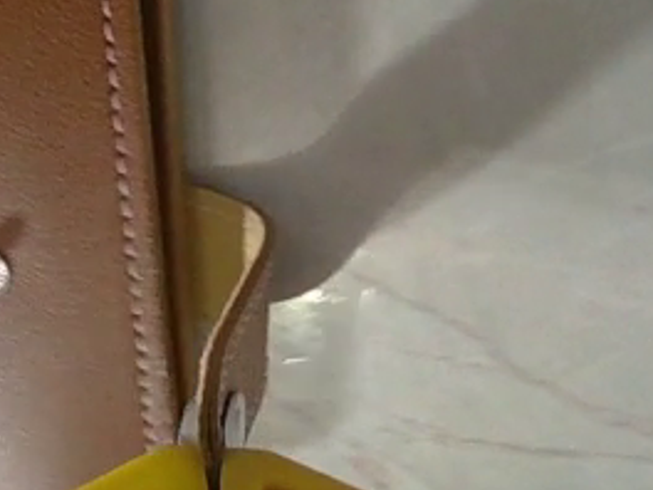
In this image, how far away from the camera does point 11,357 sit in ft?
0.458

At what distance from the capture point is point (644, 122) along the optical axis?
0.375ft

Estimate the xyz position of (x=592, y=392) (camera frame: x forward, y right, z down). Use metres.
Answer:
(0.132, 0.033, 0.018)

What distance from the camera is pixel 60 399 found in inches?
5.57

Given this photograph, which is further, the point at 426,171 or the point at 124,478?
the point at 426,171

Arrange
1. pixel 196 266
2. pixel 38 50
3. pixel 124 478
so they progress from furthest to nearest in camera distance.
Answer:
1. pixel 196 266
2. pixel 38 50
3. pixel 124 478

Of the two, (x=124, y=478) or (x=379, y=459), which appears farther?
(x=379, y=459)

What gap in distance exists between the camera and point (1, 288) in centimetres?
13.4

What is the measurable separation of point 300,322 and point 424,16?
1.87 inches

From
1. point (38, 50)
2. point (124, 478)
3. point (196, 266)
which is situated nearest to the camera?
point (124, 478)

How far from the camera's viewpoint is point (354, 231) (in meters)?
0.131

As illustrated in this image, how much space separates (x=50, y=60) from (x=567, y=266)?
0.225 ft

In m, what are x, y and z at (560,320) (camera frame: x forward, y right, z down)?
(0.128, 0.029, 0.009)

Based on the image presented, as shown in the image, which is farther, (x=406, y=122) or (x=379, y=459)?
(x=379, y=459)

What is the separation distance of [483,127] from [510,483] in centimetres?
5.2

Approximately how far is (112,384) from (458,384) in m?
0.048

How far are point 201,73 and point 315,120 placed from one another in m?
0.016

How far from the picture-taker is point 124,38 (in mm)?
112

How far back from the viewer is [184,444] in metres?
0.093

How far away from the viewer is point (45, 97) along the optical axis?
118 millimetres

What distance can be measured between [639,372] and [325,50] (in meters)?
0.056

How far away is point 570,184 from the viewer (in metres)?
0.120

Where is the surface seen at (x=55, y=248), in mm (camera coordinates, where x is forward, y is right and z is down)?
(128, -36, 1)
